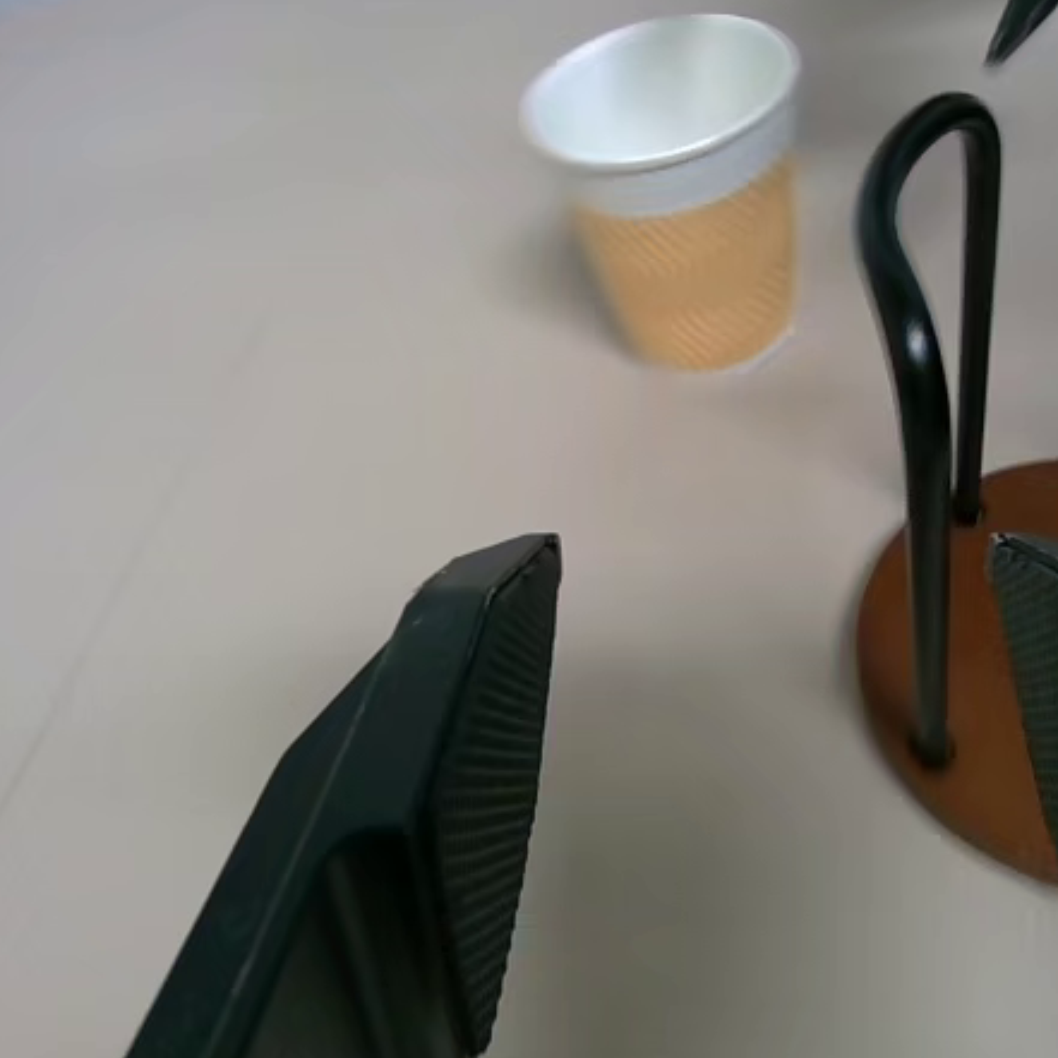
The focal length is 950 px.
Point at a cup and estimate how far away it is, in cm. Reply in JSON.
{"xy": [663, 118], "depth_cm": 27.6}
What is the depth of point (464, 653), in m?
0.071
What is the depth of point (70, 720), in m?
0.263
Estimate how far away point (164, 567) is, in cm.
29.2
